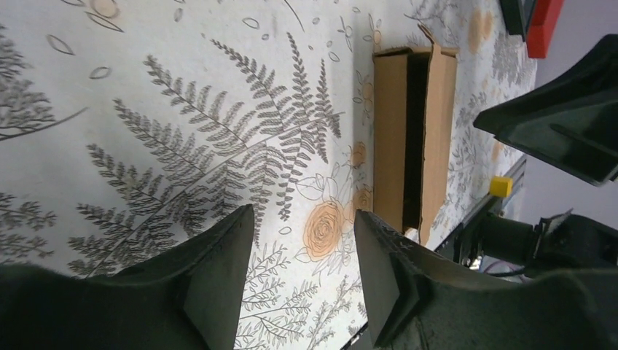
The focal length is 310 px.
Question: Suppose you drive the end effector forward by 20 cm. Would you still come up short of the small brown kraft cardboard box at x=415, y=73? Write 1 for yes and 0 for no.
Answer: 0

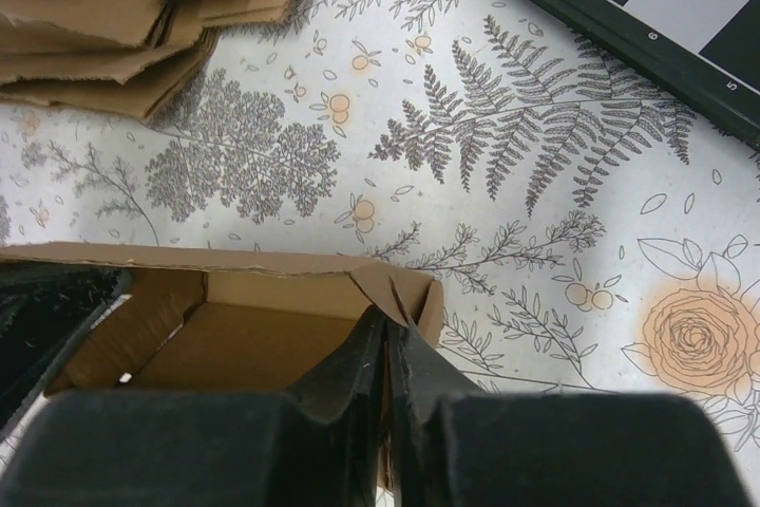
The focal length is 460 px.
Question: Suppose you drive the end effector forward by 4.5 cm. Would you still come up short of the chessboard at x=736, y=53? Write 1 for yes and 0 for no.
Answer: 1

